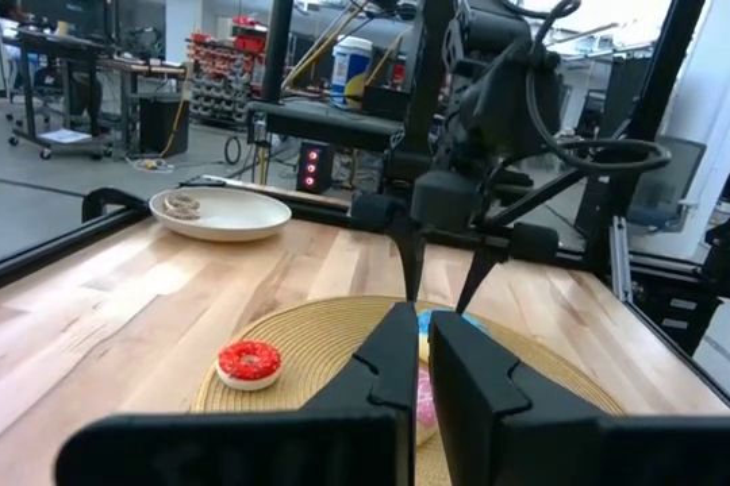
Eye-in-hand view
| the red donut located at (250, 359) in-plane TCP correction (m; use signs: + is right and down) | -0.12, 0.14 |
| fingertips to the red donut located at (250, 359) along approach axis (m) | 0.19 |
